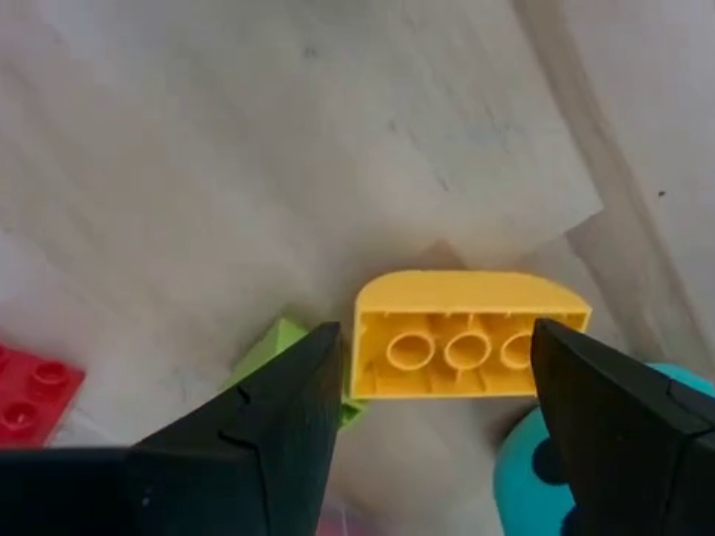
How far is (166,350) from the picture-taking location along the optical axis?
157 mm

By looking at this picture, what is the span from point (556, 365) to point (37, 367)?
0.14 m

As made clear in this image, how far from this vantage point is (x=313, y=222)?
5.39 inches

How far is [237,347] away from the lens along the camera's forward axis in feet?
0.52

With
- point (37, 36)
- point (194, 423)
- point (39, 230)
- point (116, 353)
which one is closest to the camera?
point (194, 423)

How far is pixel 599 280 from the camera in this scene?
15.0 centimetres

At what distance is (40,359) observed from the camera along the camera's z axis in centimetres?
15.2

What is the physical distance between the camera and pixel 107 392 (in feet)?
0.54

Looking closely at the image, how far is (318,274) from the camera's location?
0.14m

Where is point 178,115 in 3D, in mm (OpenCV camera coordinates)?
(-43, -37, 122)

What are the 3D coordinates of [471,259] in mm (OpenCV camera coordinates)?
(35, -3, 145)

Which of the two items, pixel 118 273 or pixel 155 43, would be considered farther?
pixel 118 273

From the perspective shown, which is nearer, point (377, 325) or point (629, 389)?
point (629, 389)

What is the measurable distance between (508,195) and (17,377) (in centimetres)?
14.8

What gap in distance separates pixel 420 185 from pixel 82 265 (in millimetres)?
96

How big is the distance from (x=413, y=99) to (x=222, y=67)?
0.151 ft

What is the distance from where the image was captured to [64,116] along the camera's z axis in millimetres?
121

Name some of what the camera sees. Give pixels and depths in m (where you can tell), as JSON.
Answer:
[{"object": "green block", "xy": [273, 355]}, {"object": "yellow block", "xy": [471, 335], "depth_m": 0.132}]
